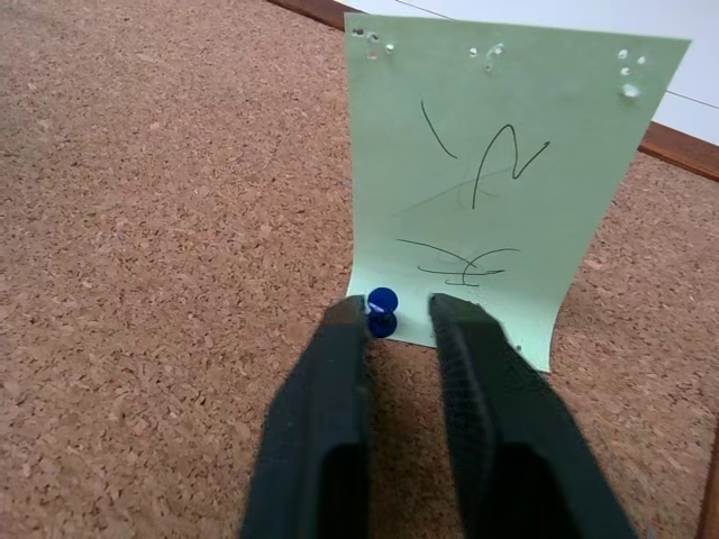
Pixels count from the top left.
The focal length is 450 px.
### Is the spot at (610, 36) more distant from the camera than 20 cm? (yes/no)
no

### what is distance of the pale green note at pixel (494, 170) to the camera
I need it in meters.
0.087 m

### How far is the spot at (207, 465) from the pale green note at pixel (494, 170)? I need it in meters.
0.081 m

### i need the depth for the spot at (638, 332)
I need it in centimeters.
10.9 cm

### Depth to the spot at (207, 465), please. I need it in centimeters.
8.6 cm

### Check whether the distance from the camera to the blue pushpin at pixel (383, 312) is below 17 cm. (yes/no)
yes

